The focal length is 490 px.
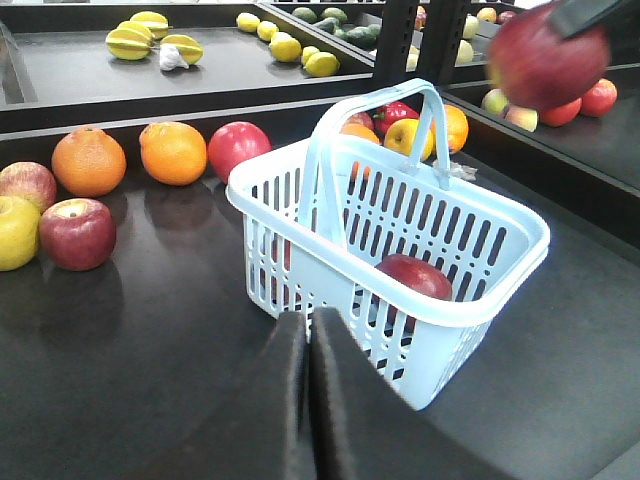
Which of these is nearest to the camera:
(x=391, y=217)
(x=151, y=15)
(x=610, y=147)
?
(x=391, y=217)

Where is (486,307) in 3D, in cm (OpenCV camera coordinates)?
(12.6, 6.0, 35.5)

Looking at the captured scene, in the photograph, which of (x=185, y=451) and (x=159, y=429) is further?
(x=159, y=429)

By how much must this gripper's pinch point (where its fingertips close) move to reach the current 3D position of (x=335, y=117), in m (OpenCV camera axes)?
(0.018, -0.107, 0.239)

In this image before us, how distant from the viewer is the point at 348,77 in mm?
1058

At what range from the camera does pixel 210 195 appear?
733mm

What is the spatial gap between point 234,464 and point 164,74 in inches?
46.92

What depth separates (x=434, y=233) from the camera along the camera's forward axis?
25.94 inches

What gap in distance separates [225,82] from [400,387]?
891mm

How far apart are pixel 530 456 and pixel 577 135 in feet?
2.877

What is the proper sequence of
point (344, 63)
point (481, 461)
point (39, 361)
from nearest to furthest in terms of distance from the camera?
point (481, 461)
point (39, 361)
point (344, 63)

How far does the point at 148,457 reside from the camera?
1.289 feet

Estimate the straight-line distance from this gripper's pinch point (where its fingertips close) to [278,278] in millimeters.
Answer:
362

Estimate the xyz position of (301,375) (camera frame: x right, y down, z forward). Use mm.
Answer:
(-2, 27, 87)

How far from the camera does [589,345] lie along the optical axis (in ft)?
1.790

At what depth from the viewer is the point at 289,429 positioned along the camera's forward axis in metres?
0.070

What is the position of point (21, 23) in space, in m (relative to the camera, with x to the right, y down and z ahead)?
(-0.747, -0.518, 1.282)

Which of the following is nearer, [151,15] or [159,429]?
[159,429]

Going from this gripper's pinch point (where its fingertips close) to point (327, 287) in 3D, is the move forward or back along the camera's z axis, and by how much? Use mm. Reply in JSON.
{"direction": "forward", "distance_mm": 307}

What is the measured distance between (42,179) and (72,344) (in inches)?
10.01

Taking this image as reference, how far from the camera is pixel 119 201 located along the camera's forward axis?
697 mm

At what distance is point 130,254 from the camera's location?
0.601 metres

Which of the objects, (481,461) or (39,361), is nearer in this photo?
(481,461)

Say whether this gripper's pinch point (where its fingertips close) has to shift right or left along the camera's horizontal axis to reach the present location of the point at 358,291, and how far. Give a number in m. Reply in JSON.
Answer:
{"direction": "right", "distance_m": 0.043}

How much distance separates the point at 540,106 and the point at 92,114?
26.85 inches

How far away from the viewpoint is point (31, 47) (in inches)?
47.80

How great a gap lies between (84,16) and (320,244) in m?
1.281
